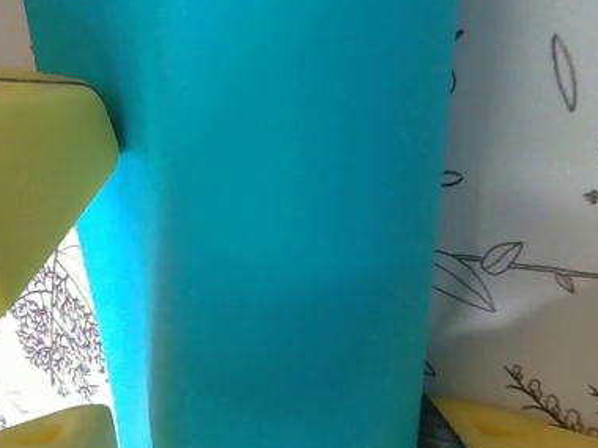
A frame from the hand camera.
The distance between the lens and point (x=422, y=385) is 0.096 m.
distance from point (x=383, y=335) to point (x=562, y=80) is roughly 0.037 m
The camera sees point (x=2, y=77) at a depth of 0.097 m.
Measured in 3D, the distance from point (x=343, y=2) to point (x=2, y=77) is 0.062 m.
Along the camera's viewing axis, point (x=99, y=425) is 0.084 m out.
